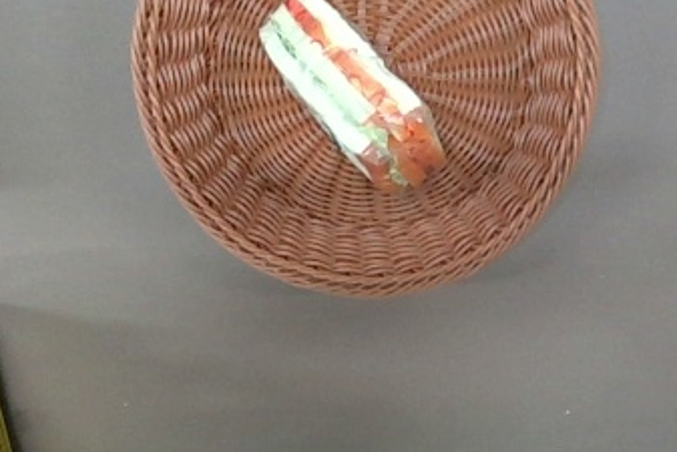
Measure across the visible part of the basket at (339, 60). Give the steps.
Actual size: about 28.9 cm
Endpoints: (133, 60), (597, 60)
Apparent size = 597 - 133 = 464 px
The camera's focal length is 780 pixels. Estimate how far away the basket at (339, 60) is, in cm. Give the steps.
Depth = focal length * actual size / apparent size = 780 * 28.9 / 464 = 48.6 cm
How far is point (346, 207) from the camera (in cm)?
55.2
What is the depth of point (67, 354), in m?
0.602
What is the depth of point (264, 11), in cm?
52.0
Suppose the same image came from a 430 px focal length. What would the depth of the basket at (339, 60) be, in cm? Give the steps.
Depth = focal length * actual size / apparent size = 430 * 28.9 / 464 = 26.8 cm
